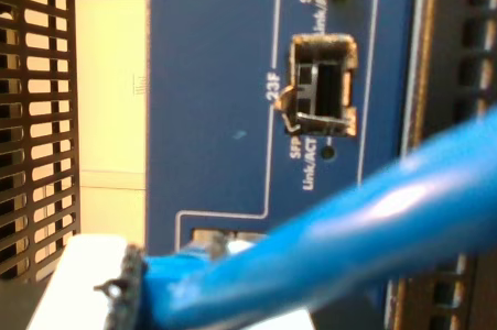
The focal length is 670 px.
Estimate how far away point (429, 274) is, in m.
0.107
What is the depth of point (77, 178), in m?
0.530
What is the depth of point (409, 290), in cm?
10.8
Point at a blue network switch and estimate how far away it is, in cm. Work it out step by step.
Position in the image: (227, 169)
Edges: (149, 125), (400, 125)
Size in the image = 400 − 149 = 251 px
True size ≈ 4.2 cm
Depth = focal length × true size / size in the image = 670 × 4.2 / 251 = 11.2 cm
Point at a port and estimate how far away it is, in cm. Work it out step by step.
Position in the image: (315, 107)
Edges: (315, 134), (318, 34)
Size in the image = √((318 − 315)² + (134 − 34)²) = 100 px
True size ≈ 1.6 cm
Depth = focal length × true size / size in the image = 670 × 1.6 / 100 = 10.7 cm
